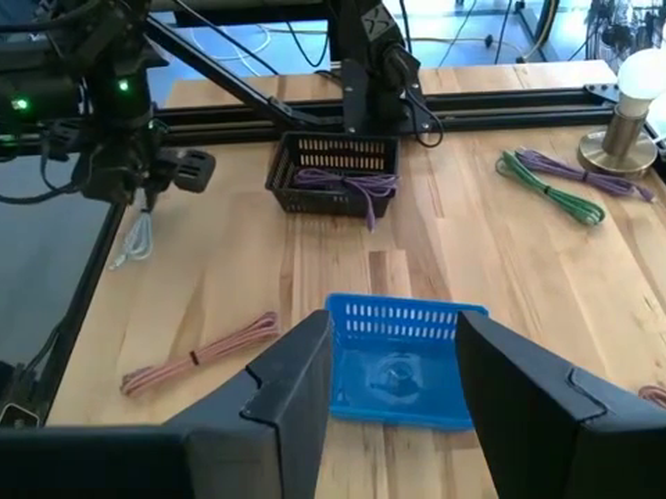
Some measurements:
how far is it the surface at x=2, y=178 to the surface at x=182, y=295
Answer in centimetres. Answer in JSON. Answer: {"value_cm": 209.7}
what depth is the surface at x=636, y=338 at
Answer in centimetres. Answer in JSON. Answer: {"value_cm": 44.5}
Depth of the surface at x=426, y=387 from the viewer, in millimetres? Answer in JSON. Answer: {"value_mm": 428}
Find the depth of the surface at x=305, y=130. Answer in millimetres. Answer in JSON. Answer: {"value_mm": 670}
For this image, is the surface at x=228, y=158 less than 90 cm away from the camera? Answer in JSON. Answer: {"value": true}
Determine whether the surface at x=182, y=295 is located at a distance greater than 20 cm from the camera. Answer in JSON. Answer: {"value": true}
